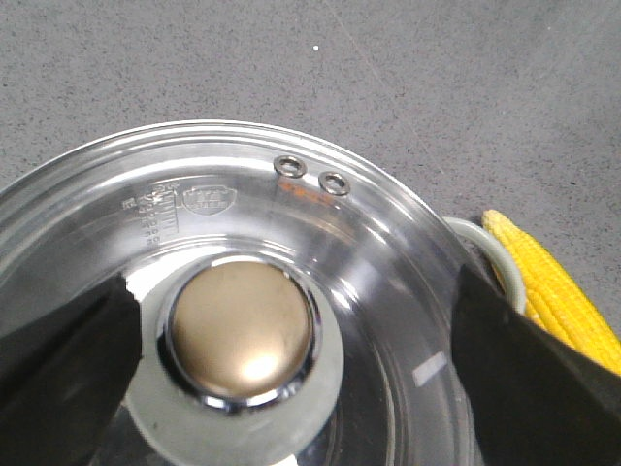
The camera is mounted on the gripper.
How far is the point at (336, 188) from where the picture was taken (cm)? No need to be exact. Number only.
24

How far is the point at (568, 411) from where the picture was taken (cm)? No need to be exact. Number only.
7

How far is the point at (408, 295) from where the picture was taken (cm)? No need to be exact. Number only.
23

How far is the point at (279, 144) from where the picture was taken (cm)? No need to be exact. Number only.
24

